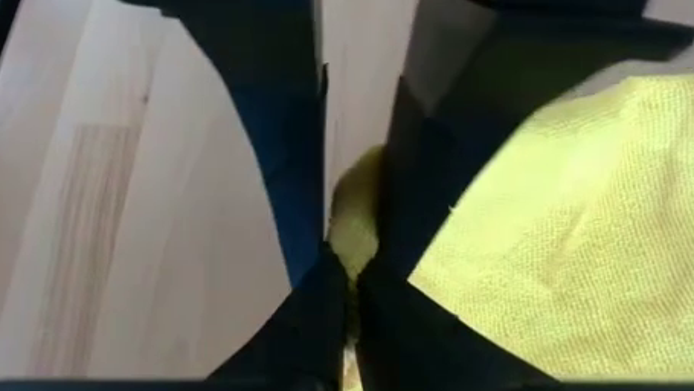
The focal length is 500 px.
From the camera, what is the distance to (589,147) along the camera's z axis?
225mm

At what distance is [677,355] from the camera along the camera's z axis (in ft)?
0.649

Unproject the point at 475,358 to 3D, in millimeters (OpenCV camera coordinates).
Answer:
(16, 21, 65)

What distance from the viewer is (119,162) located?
0.757ft

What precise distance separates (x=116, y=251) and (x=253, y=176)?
0.071m

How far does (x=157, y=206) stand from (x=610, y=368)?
19.8cm

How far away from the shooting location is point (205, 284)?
20.9cm

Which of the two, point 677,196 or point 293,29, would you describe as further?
point 677,196

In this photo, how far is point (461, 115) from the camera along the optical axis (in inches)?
3.76

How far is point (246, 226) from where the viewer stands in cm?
21.8

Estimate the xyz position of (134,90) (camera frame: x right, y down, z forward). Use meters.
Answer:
(-0.109, -0.054, 0.245)

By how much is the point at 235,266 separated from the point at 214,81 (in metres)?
0.096

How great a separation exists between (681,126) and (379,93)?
0.436 ft

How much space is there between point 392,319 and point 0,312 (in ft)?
0.686

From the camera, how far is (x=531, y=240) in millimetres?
214

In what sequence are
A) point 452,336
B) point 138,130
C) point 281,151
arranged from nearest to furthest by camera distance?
1. point 452,336
2. point 281,151
3. point 138,130

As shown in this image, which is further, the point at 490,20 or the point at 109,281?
the point at 109,281

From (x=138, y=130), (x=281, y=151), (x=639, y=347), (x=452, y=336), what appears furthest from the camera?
(x=138, y=130)

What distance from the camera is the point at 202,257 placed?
0.701 feet

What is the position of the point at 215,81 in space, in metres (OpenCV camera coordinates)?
(-0.067, -0.057, 0.246)

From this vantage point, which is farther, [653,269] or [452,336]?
[653,269]

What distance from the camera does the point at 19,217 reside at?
0.727 ft

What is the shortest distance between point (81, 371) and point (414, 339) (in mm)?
183
